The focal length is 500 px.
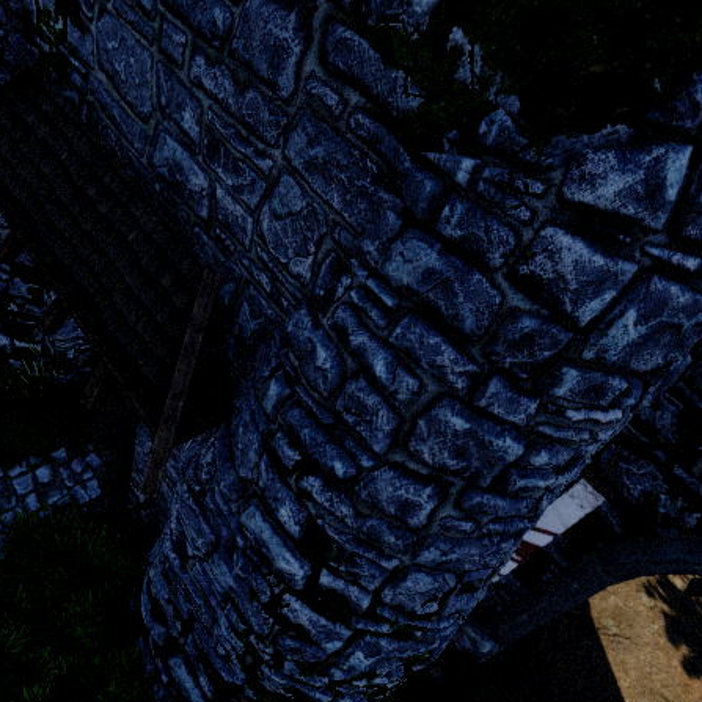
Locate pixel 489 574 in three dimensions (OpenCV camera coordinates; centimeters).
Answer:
(126, 200, 470)

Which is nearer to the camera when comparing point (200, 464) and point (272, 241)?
point (272, 241)

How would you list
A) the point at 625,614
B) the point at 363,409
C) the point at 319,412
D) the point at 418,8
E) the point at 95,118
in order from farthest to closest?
the point at 625,614 > the point at 95,118 > the point at 319,412 > the point at 363,409 > the point at 418,8

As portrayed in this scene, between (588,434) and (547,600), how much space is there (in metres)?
5.49

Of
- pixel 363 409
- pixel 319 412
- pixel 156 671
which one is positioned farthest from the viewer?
pixel 156 671

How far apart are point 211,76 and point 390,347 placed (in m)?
2.87

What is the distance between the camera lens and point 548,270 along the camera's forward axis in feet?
8.96

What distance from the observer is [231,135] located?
4324 mm

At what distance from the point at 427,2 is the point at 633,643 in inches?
540

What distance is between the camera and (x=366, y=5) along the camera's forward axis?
117 inches

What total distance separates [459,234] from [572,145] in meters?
0.78

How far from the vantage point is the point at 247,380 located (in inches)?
211

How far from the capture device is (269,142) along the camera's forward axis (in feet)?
13.2

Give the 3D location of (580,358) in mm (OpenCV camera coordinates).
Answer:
(1342, 38, 2901)

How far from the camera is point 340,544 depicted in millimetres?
4563

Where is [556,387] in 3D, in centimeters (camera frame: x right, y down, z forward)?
(126, 21, 305)

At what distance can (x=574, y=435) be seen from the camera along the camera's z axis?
11.2 feet

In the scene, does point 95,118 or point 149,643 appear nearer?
point 95,118

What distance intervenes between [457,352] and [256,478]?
260 cm

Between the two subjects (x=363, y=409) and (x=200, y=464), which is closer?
(x=363, y=409)

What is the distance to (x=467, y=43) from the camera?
8.64 ft

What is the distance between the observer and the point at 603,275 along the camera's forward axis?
2.61 meters

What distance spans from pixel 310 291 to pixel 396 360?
3.69ft
